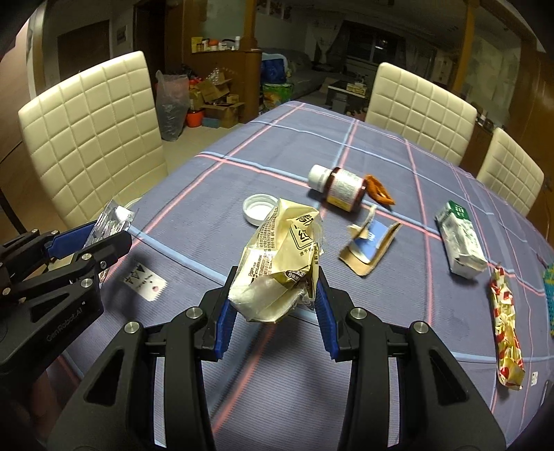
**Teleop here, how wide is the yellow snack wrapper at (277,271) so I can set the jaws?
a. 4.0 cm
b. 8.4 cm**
a

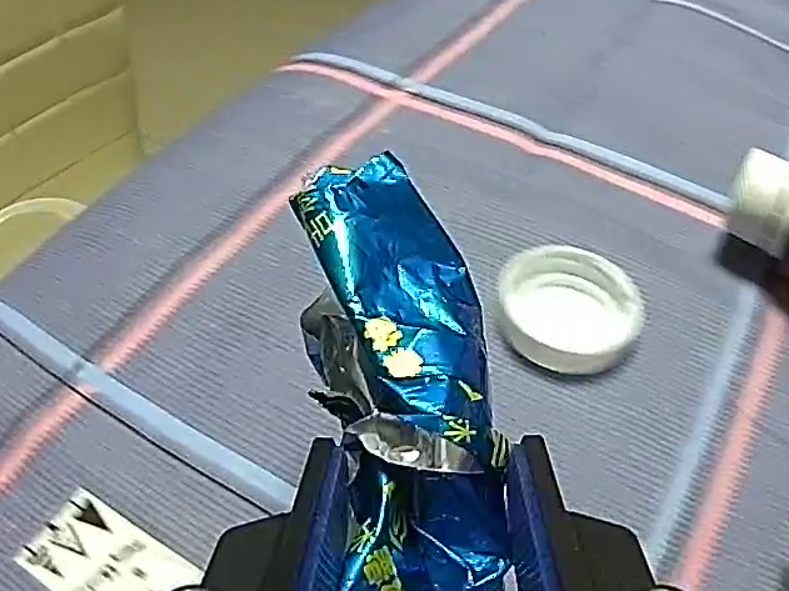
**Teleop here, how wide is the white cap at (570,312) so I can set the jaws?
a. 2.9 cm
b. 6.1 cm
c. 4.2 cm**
c

